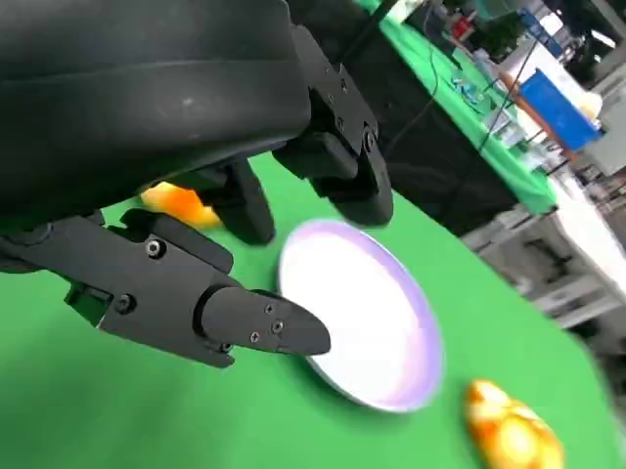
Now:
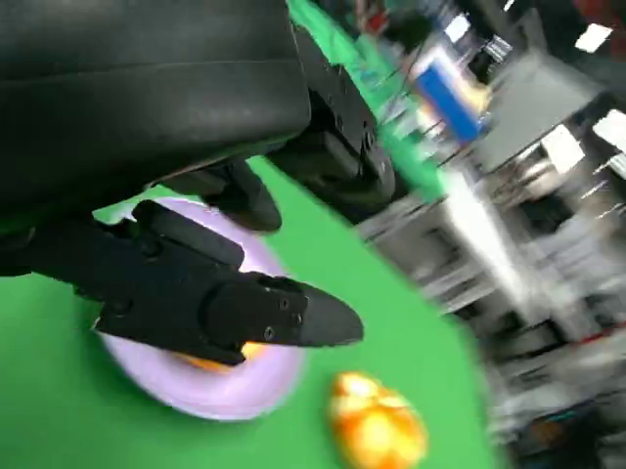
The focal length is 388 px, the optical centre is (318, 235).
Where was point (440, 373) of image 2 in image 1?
[569, 390]
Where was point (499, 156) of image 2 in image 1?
[618, 160]
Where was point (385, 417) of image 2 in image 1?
[524, 426]
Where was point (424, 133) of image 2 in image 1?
[528, 141]
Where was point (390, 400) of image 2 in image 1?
[521, 410]
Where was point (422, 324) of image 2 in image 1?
[544, 339]
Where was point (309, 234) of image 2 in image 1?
[429, 247]
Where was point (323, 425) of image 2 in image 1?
[461, 427]
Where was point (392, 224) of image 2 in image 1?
[499, 235]
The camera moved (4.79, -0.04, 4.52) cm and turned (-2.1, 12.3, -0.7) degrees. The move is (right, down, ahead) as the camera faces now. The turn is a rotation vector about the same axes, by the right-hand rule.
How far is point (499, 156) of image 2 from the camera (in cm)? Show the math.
In image 1: (618, 160)
Lens distortion: small
With the camera's turn undone = (618, 160) rotated by (2.1, -12.3, 0.7) degrees = (505, 158)
Shift in x = 505 - 499 = 6 px, too small to triangulate
Depth ~ 125.7 cm
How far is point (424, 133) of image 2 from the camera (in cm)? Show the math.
In image 1: (528, 141)
Lens distortion: small
With the camera's turn undone = (528, 141) rotated by (2.1, -12.3, 0.7) degrees = (433, 136)
Shift in x = 433 - 424 = 9 px, too small to triangulate
Depth ~ 101.1 cm
